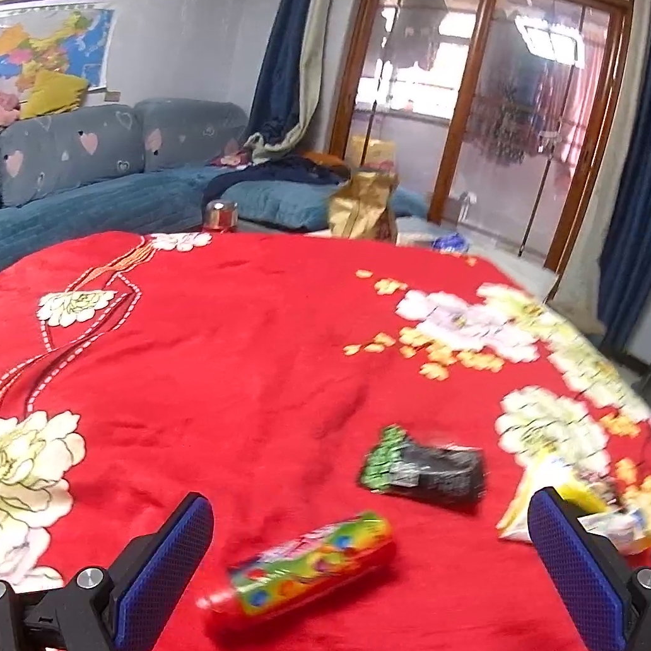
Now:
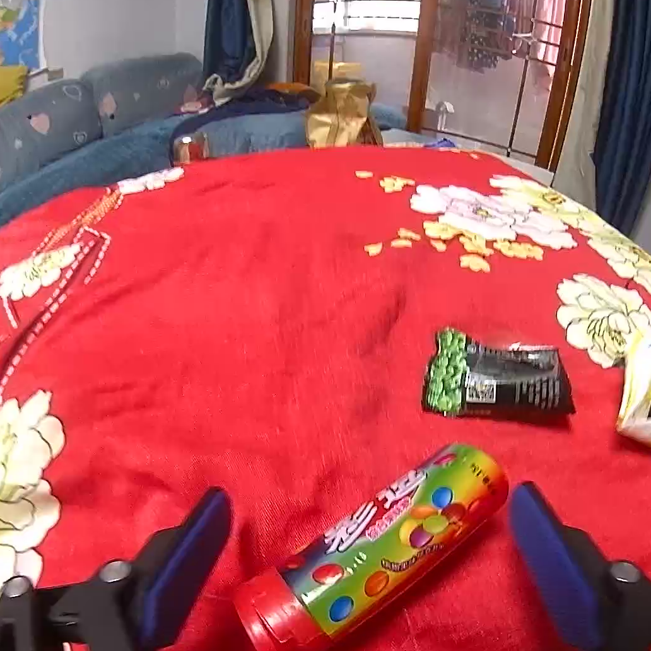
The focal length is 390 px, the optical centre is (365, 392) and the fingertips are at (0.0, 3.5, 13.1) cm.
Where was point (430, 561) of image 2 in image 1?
[329, 582]
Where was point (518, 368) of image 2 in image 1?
[437, 463]
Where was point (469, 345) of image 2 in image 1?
[405, 440]
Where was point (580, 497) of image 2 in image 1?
[467, 567]
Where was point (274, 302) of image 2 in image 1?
[261, 383]
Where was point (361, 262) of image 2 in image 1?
[337, 360]
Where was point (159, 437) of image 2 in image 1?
[158, 468]
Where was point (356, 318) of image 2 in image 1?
[320, 408]
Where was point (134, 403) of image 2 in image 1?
[143, 439]
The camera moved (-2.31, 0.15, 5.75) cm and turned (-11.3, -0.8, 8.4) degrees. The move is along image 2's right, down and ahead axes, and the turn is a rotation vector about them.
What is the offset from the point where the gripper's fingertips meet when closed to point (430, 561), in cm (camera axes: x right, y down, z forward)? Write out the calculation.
In image 1: (329, 582)
Lens distortion: too large to triangulate
Estimated depth ~ 10.4 cm
Right of the camera ~ 1.9 cm
Down from the camera ~ 4.9 cm
Offset = (right, down, depth) - fingertips = (1.9, 4.9, 10.4) - (0.0, 3.5, 13.1) = (1.9, 1.4, -2.7) cm
Is that point where the fingertips would close? maybe
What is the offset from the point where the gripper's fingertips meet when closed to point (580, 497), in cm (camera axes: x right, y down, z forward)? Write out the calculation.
In image 1: (467, 567)
Lens distortion: too large to triangulate
Estimated depth ~ 14.6 cm
Right of the camera ~ 9.4 cm
Down from the camera ~ 4.6 cm
Offset = (right, down, depth) - fingertips = (9.4, 4.6, 14.6) - (0.0, 3.5, 13.1) = (9.4, 1.1, 1.5) cm
Is that point where the fingertips would close? no
